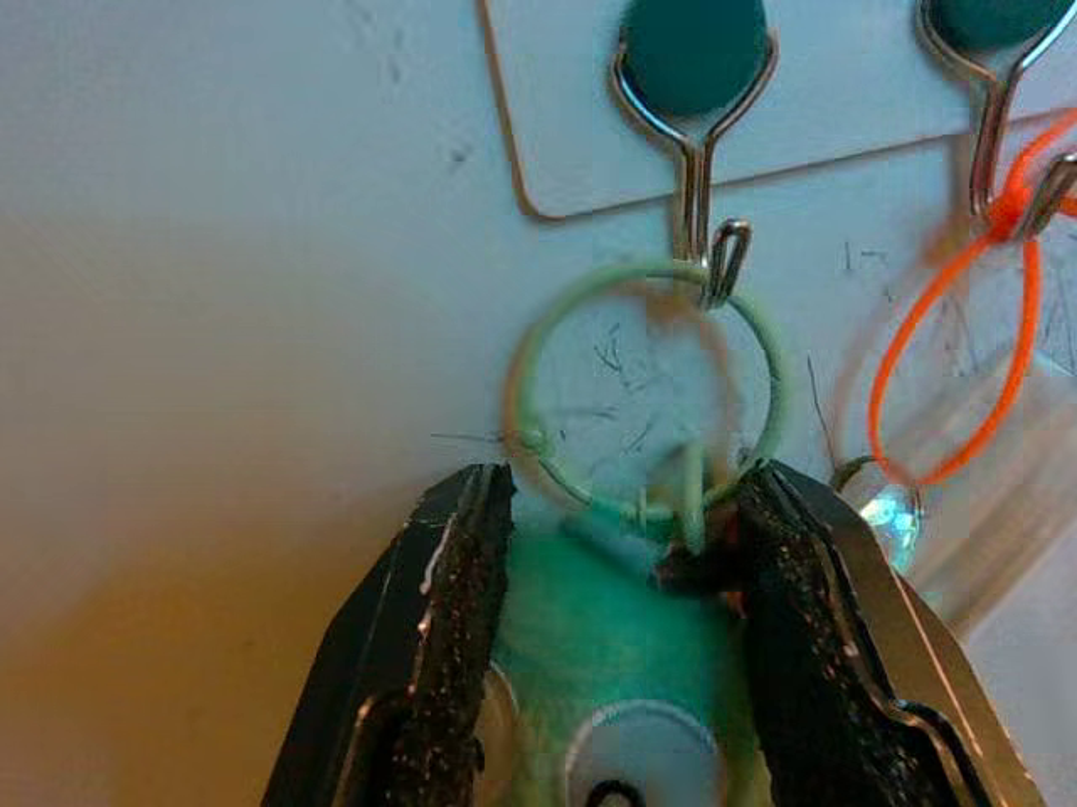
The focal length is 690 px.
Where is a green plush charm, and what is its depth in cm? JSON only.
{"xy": [697, 51], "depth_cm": 8.8}
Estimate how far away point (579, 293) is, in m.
0.101
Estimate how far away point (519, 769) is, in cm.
9.1
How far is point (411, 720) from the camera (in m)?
0.064
